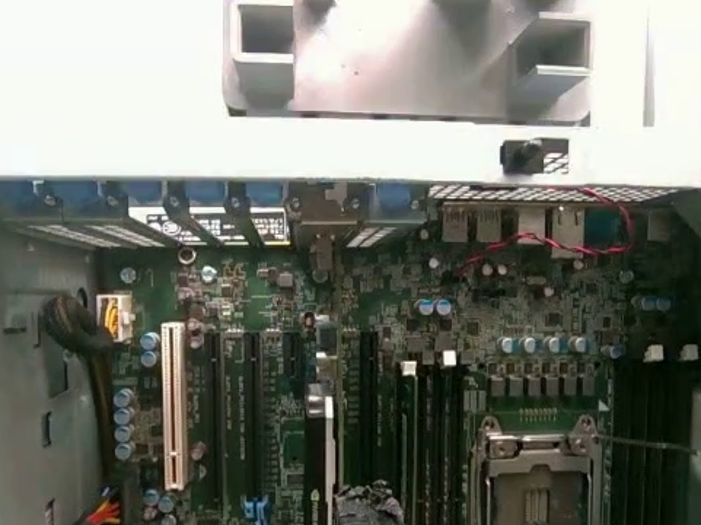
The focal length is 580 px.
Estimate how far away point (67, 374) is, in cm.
26.3
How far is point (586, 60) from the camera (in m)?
0.288
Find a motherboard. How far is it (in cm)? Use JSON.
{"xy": [437, 362], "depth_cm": 30.1}
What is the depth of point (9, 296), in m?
0.212
